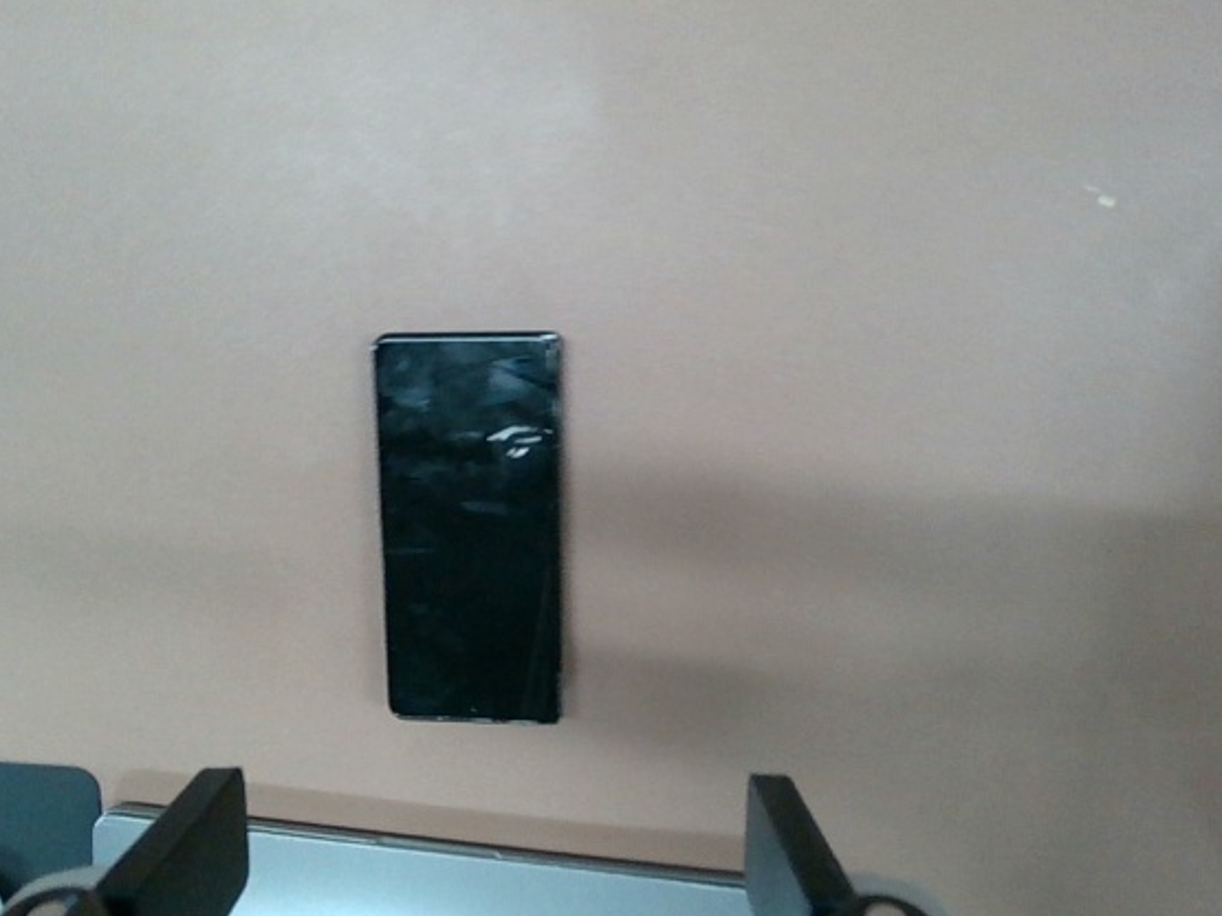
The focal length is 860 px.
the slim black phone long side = 15.7 cm
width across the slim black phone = 7.1 cm
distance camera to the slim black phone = 33.0 cm
